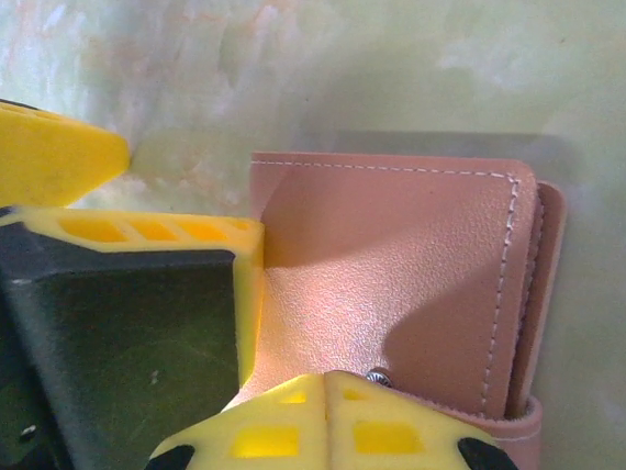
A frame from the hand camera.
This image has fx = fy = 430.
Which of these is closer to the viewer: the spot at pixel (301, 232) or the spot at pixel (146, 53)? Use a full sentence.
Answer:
Between the spot at pixel (301, 232) and the spot at pixel (146, 53), the lens is nearest to the spot at pixel (301, 232).
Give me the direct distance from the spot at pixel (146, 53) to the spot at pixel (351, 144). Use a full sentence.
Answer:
The spot at pixel (351, 144) lies at a distance from the spot at pixel (146, 53) of about 11.1 centimetres.
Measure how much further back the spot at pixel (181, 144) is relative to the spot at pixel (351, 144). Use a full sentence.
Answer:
The distance from the camera to the spot at pixel (181, 144) exceeds that to the spot at pixel (351, 144) by 4.8 centimetres.
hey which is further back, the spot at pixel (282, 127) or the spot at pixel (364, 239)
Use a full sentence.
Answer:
Of the two, the spot at pixel (282, 127) and the spot at pixel (364, 239), the farther is the spot at pixel (282, 127).
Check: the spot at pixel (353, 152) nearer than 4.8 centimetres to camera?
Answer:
No
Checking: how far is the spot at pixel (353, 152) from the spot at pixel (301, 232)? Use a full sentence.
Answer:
The segment joining the spot at pixel (353, 152) and the spot at pixel (301, 232) has a length of 2.5 centimetres.
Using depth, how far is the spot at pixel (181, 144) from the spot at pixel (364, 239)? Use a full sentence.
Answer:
The spot at pixel (181, 144) and the spot at pixel (364, 239) sit about 9.3 centimetres from each other.
